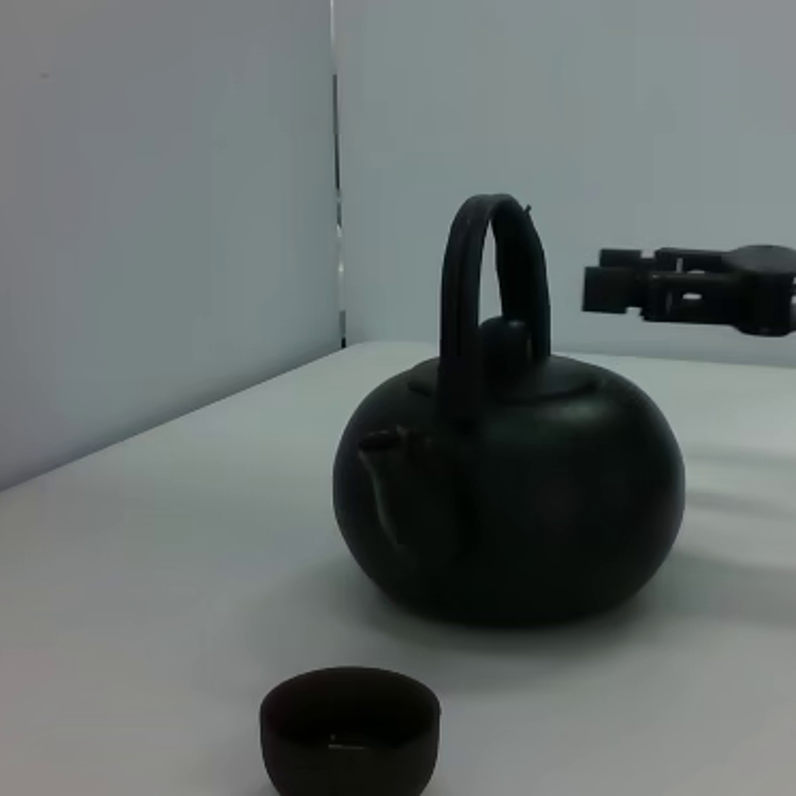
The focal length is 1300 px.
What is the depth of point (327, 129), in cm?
94.8
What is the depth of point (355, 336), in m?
1.001
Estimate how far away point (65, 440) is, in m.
0.721
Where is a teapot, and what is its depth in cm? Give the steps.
Position in the image: (511, 474)
Edges: (344, 535), (597, 367)
Size in pixels = sqrt((597 - 344)^2 + (535 - 367)^2) = 304 px
Physical size ≈ 11.5 cm
Depth = focal length * physical size / size in pixels = 1300 * 11.5 / 304 = 49.2 cm
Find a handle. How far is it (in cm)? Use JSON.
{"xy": [521, 261], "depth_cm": 51.0}
